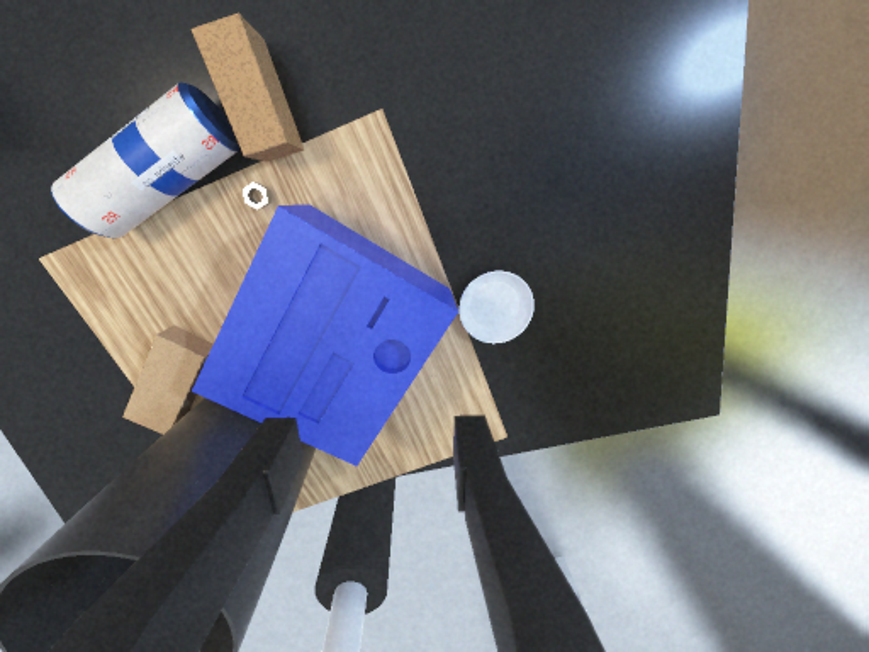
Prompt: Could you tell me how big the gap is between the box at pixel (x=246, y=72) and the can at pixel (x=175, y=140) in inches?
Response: 0.3 in

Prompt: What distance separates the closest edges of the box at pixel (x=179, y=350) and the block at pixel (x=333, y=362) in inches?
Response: 0.7 in

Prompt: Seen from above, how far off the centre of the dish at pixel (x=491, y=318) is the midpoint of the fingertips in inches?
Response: 3.7 in

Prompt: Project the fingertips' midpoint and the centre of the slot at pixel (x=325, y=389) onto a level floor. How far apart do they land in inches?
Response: 4.1 in

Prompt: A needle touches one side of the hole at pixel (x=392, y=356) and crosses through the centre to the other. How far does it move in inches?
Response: 1.2 in

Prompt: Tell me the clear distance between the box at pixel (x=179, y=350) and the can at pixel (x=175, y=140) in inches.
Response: 3.4 in

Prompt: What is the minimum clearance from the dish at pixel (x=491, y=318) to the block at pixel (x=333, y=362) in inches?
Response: 0.4 in

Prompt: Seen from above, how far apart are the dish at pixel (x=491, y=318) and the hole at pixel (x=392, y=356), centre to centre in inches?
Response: 3.9 in

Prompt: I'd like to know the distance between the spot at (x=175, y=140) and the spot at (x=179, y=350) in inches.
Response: 7.1 in

